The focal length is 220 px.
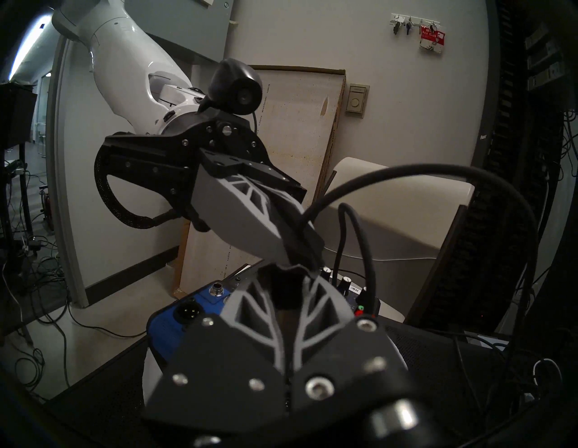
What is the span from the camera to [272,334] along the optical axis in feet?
0.252

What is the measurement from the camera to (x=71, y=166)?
2.386 feet

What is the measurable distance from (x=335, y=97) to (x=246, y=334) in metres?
1.023

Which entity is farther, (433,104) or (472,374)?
(433,104)

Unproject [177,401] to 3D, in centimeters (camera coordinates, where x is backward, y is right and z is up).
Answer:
(-4.7, -2.8, -4.7)

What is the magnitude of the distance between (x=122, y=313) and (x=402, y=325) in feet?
3.990

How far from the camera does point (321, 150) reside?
0.932 metres

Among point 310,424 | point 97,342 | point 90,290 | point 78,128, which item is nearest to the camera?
point 310,424

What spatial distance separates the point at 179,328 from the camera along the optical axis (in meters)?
0.139

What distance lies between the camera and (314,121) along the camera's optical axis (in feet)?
3.061

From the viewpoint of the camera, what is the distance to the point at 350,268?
111.4 centimetres

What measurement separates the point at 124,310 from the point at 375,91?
1.575 metres

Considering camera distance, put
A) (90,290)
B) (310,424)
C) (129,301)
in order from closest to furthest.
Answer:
(310,424) < (90,290) < (129,301)

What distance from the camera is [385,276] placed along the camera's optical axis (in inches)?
41.86

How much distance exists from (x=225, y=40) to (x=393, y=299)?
5.436 feet

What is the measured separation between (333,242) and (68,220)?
1.204 meters

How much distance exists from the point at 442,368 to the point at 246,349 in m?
0.272

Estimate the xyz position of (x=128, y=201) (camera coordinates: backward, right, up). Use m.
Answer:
(-1.029, -0.793, 0.085)

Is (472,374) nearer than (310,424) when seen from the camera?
No

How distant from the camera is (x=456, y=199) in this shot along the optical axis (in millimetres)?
564

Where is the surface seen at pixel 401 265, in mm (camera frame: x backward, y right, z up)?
(-1026, 562, -224)

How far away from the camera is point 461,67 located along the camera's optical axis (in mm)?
740

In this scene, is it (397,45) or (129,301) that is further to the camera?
(129,301)
